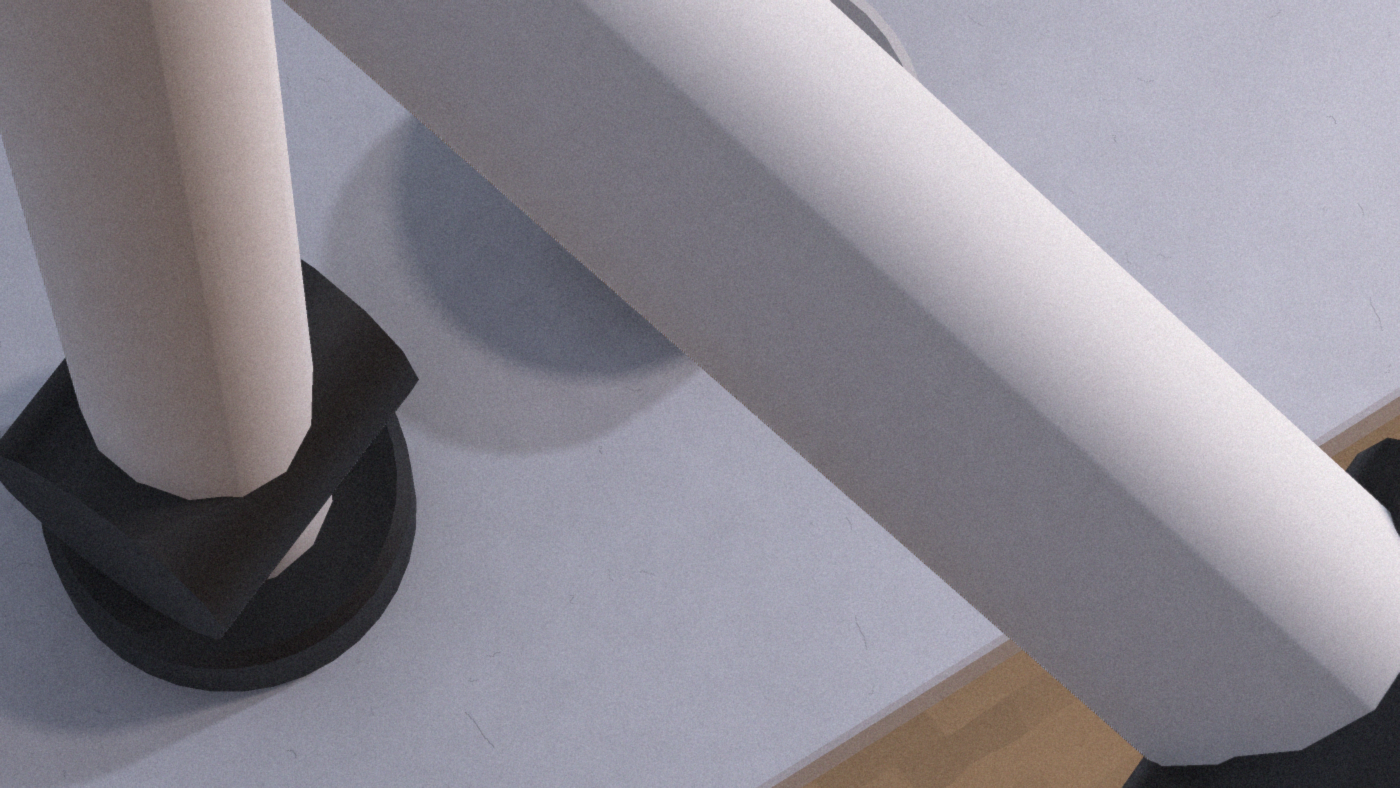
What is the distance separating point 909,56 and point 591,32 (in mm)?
688

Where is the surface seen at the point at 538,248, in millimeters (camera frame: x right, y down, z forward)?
(-49, -44, 1487)

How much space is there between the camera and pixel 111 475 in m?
1.322

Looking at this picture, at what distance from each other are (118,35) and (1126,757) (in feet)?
3.898

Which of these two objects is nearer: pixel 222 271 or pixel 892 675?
pixel 222 271

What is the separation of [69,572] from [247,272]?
0.938 ft

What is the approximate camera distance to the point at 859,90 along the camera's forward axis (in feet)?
2.773

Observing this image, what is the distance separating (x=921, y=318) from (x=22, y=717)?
2.143 ft

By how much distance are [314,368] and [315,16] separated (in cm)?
50.7

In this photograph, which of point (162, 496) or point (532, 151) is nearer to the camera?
point (532, 151)

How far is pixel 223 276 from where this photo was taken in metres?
1.148

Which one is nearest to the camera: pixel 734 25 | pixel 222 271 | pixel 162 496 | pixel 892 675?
pixel 734 25

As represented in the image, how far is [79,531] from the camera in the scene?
136.3 cm

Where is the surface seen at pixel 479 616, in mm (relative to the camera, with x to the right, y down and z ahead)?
(-65, 66, 1452)

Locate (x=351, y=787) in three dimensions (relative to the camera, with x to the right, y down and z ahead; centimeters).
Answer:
(-10.2, 11.5, 143.7)

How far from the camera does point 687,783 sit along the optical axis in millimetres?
1437

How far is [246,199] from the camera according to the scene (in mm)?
1109

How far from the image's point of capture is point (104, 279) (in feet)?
3.732

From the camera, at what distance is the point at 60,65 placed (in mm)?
994

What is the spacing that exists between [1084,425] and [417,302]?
64.7 centimetres

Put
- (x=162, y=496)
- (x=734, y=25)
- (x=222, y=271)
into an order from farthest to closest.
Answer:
(x=162, y=496) > (x=222, y=271) > (x=734, y=25)

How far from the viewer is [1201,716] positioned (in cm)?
87.5
